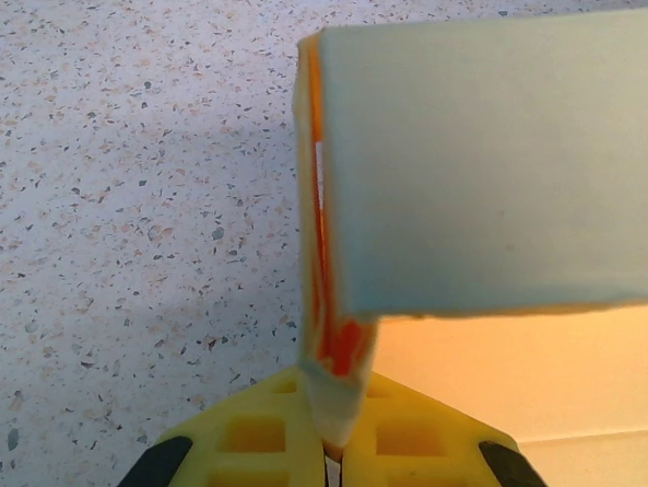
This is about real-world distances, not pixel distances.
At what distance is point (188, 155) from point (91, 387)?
9.0cm

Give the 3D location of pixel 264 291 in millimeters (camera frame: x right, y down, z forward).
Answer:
(-20, 16, 143)

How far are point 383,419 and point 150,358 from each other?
92mm

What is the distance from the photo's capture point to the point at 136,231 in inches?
6.10

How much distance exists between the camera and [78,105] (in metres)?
0.182

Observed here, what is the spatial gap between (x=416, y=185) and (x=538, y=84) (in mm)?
20

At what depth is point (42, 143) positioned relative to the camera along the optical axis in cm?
17.4

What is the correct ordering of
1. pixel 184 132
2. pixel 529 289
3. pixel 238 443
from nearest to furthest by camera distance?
pixel 529 289 → pixel 238 443 → pixel 184 132

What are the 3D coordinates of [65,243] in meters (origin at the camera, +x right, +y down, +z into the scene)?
(-0.093, 0.000, 0.153)

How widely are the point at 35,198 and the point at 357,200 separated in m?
0.166

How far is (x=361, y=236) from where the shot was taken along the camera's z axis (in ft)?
0.130

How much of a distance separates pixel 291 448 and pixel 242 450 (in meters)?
0.011

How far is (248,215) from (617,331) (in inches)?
4.95

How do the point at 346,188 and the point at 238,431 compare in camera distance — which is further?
the point at 238,431

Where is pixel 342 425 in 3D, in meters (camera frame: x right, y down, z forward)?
(0.003, 0.028, 0.066)

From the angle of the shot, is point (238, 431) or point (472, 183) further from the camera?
point (238, 431)

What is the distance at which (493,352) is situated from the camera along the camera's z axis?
12.6cm

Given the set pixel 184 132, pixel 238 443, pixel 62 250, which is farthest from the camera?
pixel 184 132

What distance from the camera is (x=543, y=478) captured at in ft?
0.383

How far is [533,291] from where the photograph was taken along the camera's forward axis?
38mm

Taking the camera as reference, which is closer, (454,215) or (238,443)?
(454,215)

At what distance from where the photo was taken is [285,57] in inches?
7.57

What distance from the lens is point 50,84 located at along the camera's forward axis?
189 mm
